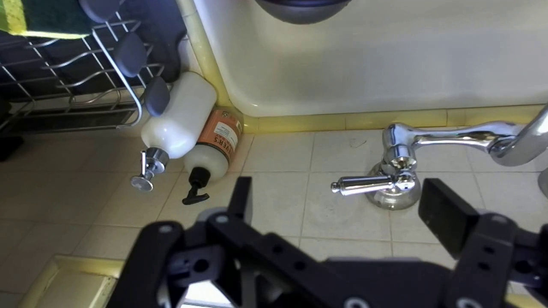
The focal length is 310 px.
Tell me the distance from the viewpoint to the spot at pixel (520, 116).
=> 45.6 cm or so.
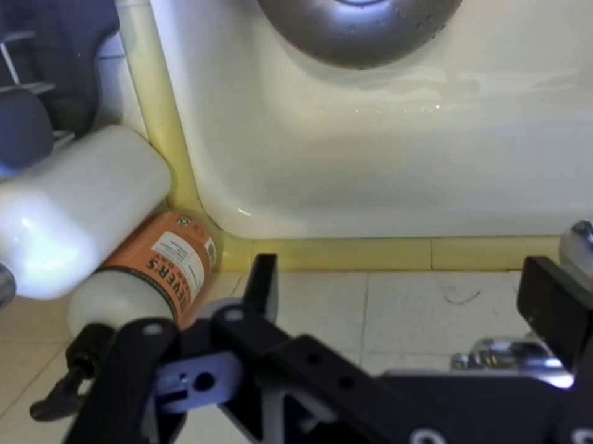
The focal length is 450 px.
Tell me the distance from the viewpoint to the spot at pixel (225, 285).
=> 38.2 cm or so.
